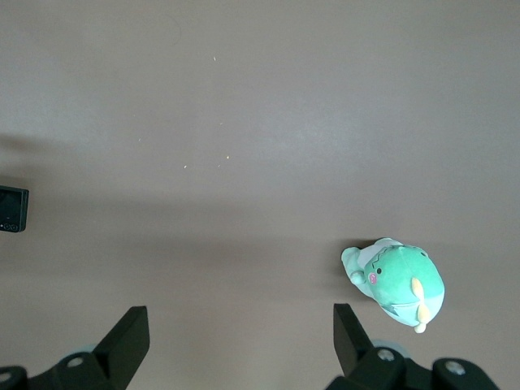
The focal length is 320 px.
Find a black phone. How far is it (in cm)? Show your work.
Pixel: (13, 198)
Edges: (14, 188), (14, 231)
Size in pixels = 231 - 188 = 43 px
True size: about 8.5 cm
Depth = focal length * true size / size in pixels = 320 * 8.5 / 43 = 63.3 cm
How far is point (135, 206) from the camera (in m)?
0.597
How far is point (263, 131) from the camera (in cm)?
57.9
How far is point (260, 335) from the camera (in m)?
0.620
